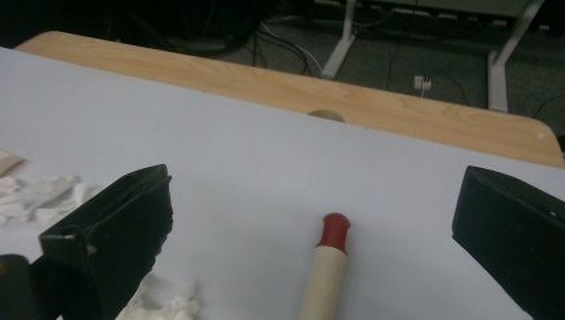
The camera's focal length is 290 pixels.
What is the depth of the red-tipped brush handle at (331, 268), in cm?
19.6
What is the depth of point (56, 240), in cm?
5.3
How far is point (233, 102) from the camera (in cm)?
34.6
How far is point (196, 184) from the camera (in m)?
0.270
